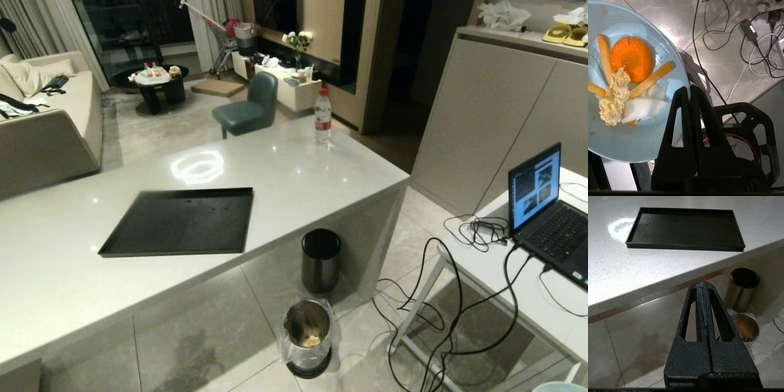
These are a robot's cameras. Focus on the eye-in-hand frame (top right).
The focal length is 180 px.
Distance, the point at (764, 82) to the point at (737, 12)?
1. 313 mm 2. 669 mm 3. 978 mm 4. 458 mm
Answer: 4.
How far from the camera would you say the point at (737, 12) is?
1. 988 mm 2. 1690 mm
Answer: 1.
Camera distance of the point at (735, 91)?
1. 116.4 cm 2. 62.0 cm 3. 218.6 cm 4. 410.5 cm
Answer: 1.
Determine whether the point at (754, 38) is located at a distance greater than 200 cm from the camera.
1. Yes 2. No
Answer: 2.
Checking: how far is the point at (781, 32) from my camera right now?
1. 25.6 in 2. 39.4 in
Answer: 2.
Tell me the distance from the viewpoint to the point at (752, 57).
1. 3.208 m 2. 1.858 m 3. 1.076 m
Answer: 3.
